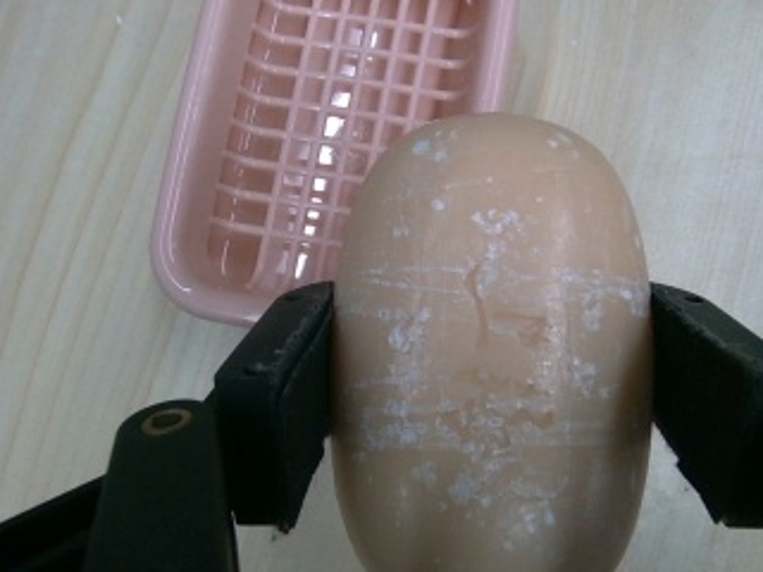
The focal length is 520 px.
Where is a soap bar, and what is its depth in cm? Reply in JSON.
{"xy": [492, 334], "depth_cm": 7.4}
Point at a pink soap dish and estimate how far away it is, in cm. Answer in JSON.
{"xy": [320, 77], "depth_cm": 16.2}
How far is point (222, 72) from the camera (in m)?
0.145
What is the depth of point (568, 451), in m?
0.074
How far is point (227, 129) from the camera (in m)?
0.150
